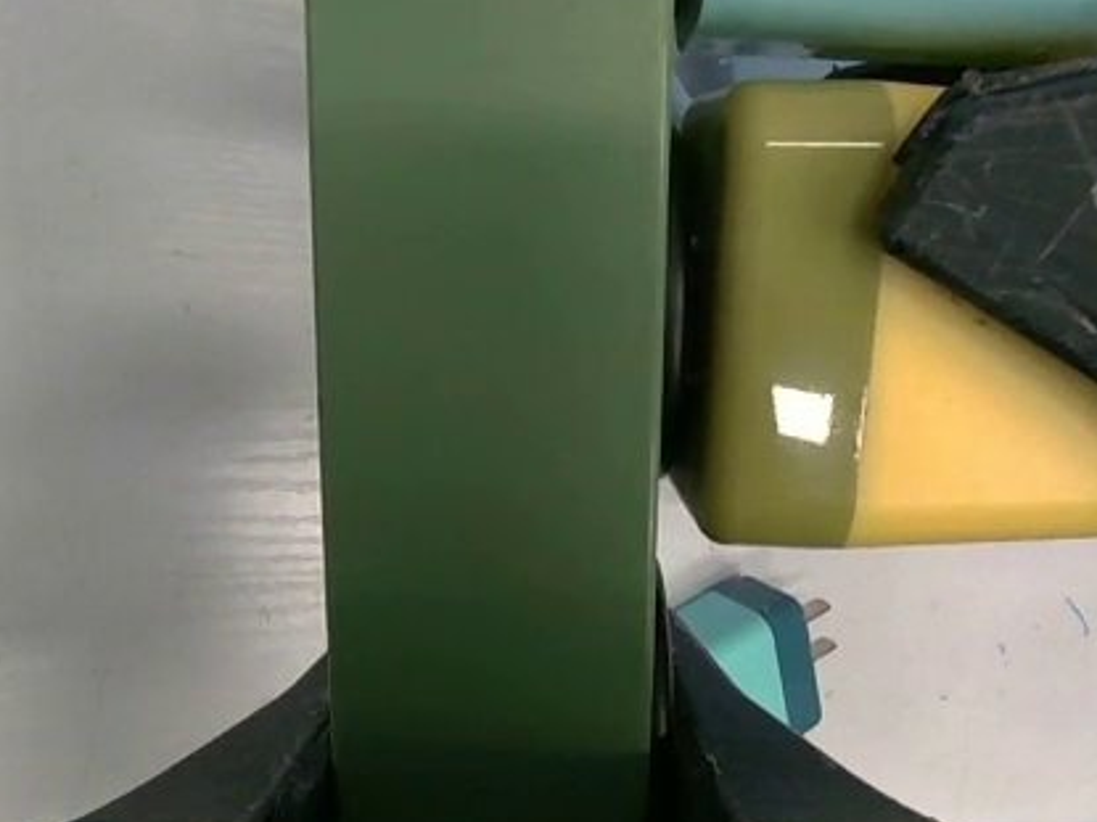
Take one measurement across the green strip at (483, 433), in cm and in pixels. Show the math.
Real span ≈ 2.7 cm
Edges: (321, 433), (656, 433)
Span in the image = 656 - 321 = 335 px
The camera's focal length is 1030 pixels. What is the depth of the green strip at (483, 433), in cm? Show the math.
Distance = focal length × real span / span in the image = 1030 × 2.7 / 335 = 8.3 cm
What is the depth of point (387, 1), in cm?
7.7
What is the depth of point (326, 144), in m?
0.079
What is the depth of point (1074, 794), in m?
0.406
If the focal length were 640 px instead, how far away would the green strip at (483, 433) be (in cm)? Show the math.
Distance = focal length × real span / span in the image = 640 × 2.7 / 335 = 5.2 cm
